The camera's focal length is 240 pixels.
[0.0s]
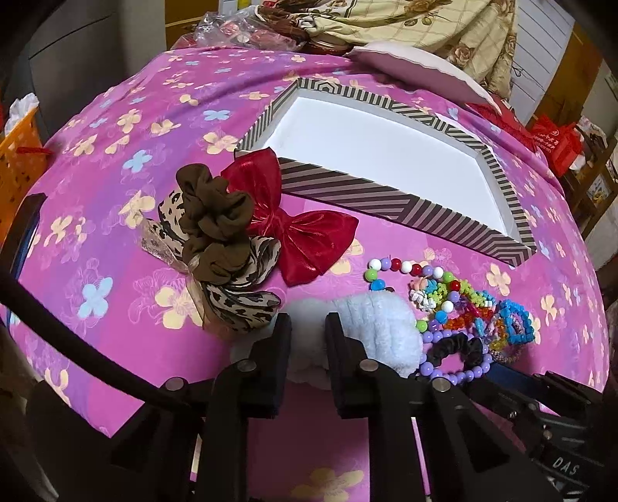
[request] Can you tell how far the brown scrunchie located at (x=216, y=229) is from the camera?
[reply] 11 cm
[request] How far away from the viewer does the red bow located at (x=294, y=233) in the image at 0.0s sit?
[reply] 16 cm
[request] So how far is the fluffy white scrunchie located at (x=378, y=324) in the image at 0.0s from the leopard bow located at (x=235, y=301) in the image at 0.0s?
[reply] 8 cm
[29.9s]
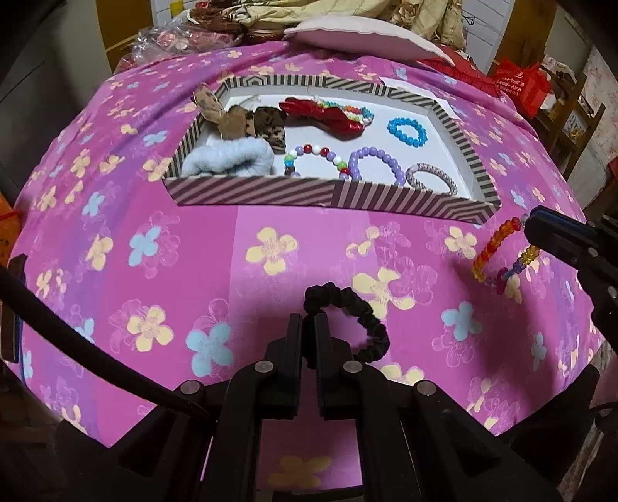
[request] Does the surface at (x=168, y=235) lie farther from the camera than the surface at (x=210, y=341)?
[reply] yes
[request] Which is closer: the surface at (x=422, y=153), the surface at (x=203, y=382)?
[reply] the surface at (x=203, y=382)
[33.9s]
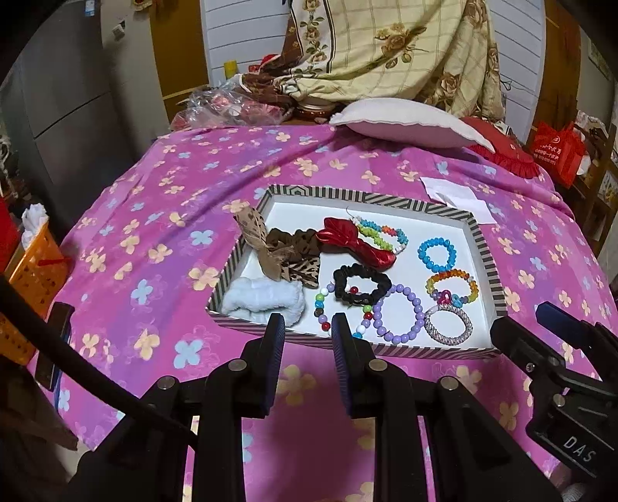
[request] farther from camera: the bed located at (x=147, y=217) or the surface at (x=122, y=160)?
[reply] the surface at (x=122, y=160)
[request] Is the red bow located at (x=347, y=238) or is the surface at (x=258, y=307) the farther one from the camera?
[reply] the red bow located at (x=347, y=238)
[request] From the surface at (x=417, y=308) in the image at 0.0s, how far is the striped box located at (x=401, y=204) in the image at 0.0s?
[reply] 8 cm
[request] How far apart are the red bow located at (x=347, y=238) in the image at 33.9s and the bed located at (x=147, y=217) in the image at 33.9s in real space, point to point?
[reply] 39 cm
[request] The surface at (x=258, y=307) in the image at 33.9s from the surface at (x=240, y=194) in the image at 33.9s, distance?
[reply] 26 cm
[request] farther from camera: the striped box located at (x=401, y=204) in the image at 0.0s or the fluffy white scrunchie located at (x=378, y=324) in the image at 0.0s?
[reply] the striped box
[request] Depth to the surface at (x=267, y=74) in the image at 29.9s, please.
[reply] 33 cm
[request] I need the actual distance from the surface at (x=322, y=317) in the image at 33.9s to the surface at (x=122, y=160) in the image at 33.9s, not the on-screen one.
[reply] 149 cm
